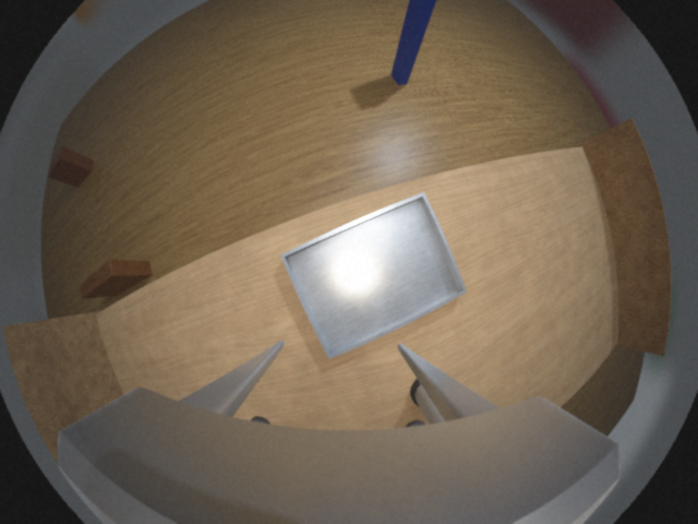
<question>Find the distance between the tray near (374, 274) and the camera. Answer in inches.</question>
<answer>Maybe 18.2 inches.</answer>
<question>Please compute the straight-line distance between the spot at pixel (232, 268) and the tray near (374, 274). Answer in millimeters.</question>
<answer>Close to 305 millimeters.</answer>
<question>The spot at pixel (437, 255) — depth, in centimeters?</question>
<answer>Close to 46.8 centimeters.</answer>
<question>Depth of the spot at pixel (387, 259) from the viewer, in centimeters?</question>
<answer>Maybe 46.5 centimeters.</answer>
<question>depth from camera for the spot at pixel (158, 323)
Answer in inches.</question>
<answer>Estimated at 17.7 inches.</answer>
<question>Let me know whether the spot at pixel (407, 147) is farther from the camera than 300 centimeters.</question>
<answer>No</answer>
